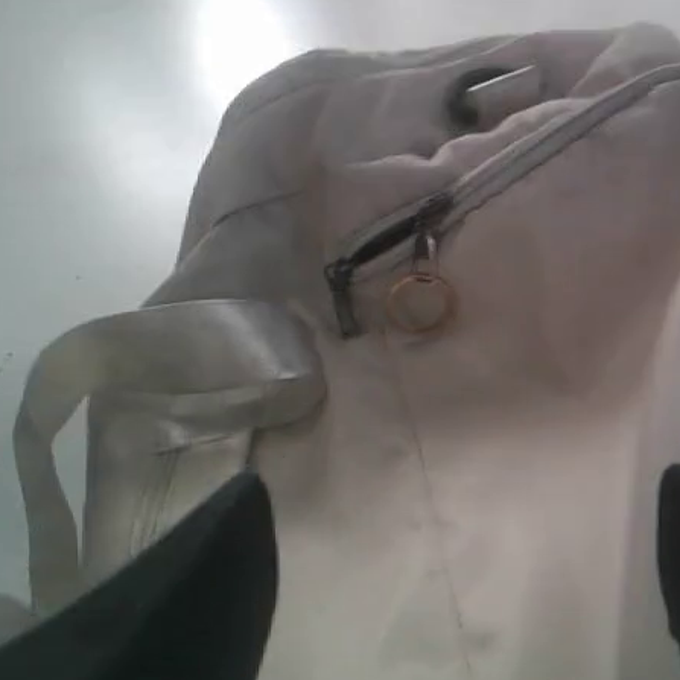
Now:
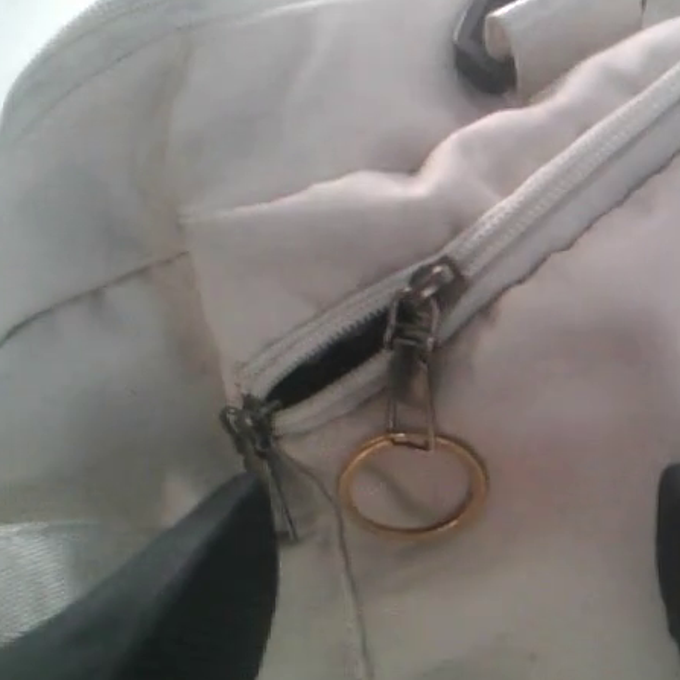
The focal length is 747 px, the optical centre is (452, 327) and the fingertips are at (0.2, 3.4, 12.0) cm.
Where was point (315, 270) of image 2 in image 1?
[383, 195]
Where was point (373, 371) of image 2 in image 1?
[407, 245]
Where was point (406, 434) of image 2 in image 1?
[422, 275]
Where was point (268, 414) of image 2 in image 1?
[350, 267]
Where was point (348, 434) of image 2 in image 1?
[390, 278]
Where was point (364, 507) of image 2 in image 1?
[396, 316]
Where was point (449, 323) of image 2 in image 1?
[445, 223]
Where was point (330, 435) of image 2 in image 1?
[380, 280]
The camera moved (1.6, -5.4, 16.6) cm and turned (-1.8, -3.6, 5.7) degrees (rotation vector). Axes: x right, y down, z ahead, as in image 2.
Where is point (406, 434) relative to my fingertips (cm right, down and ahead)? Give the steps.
Same point in image 1: (422, 275)
Lens distortion: small
Without the rotation = (422, 275) rotated by (1.8, 3.6, -5.7) degrees = (463, 252)
Disparity in y = 252 − 434 = -182 px
Pixels from centre = 252 − 327 = -75 px
Depth = (focal length × move down − pixels from centre × move ahead) / disparity = (747 × (-5.4) − (-75) × 16.6) / (-182) = (-4033.8 − (-1245)) / (-182) = -2788.8 / (-182) = 15.3 cm
Right of the camera = (x − centre x) × depth / focal length = (406 − 452) × 15.3 / 747 = -0.9 cm
Down from the camera = (y − centre y) × depth / focal length = (434 − 327) × 15.3 / 747 = 2.2 cm
Offset = (right, down, depth) − fingertips = (-0.9, 2.2, 15.3) − (0.2, 3.4, 12.0) = (-1.1, -1.2, 3.3) cm
Between the fingers? no
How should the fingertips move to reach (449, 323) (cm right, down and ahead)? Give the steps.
Same point in image 1: (445, 223)
Lens distortion: small
Without the rotation = (445, 223) rotated by (1.8, 3.6, -5.7) degrees = (480, 198)
Disparity in y = 198 − 323 = -125 px
Pixels from centre = 198 − 327 = -129 px
Depth = (focal length × move down − pixels from centre × move ahead) / disparity = (747 × (-5.4) − (-129) × 16.6) / (-125) = (-4033.8 − (-2141.4)) / (-125) = -1892.4 / (-125) = 15.1 cm
Right of the camera = (x − centre x) × depth / focal length = (449 − 452) × 15.1 / 747 = -0.1 cm
Down from the camera = (y − centre y) × depth / focal length = (323 − 327) × 15.1 / 747 = -0.1 cm
Offset = (right, down, depth) − fingertips = (-0.1, -0.1, 15.1) − (0.2, 3.4, 12.0) = (-0.3, -3.5, 3.1) cm
Between the fingers? no
